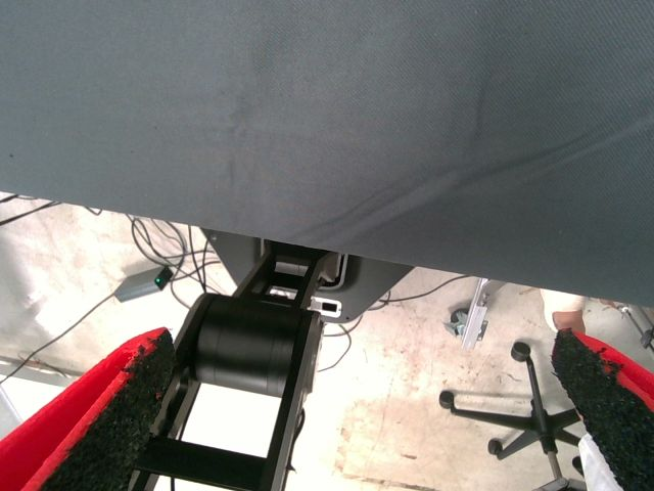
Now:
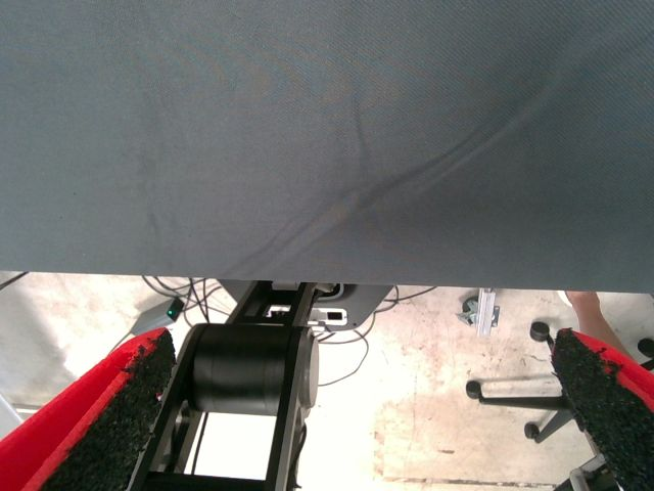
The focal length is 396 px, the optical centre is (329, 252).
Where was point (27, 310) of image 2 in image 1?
[7, 257]
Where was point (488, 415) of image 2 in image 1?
[456, 427]
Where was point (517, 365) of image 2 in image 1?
[493, 381]
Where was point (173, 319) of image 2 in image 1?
[159, 288]
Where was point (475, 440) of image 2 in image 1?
[439, 449]
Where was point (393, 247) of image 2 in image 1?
[476, 235]
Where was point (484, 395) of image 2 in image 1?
[456, 406]
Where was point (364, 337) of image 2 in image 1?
[348, 333]
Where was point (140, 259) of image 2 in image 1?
[205, 209]
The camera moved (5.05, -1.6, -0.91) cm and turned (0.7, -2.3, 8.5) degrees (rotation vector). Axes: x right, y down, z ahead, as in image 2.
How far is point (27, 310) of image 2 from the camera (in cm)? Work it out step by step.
Match in image 1: (7, 257)
Lens distortion: small
With the camera's turn undone = (7, 257) rotated by (-0.7, 2.3, -8.5) degrees = (37, 307)
Shift in x = 37 - 27 = 10 px
Pixels from centre = 37 - 329 = -292 px
Depth = (focal length * move right - pixels from centre * move ahead) / shift = (396 * 5.05 - (-292) * (-0.91)) / 10 = (1999.8 - 265.72) / 10 = 1734.08 / 10 = 173.4 cm
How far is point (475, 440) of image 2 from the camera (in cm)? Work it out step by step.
Match in image 1: (439, 449)
Lens distortion: small
With the camera's turn undone = (439, 449) rotated by (-0.7, 2.3, -8.5) degrees = (486, 438)
Shift in x = 486 - 475 = 11 px
Pixels from centre = 486 - 329 = 157 px
Depth = (focal length * move right - pixels from centre * move ahead) / shift = (396 * 5.05 - 157 * (-0.91)) / 11 = (1999.8 - (-142.87)) / 11 = 2142.67 / 11 = 194.8 cm
